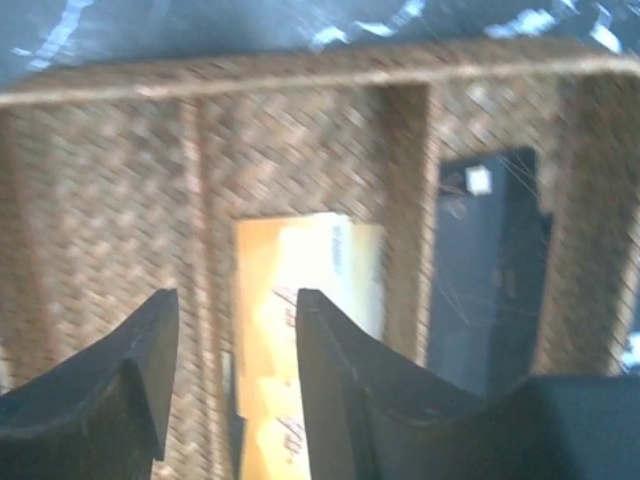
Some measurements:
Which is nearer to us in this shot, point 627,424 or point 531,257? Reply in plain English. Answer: Out of point 627,424 and point 531,257, closest to the camera is point 627,424.
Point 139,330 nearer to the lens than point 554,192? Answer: Yes
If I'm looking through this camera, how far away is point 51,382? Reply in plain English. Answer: The z-distance from the camera to point 51,382 is 3.2 inches.
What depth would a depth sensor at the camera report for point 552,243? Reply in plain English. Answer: The depth of point 552,243 is 11.4 inches.
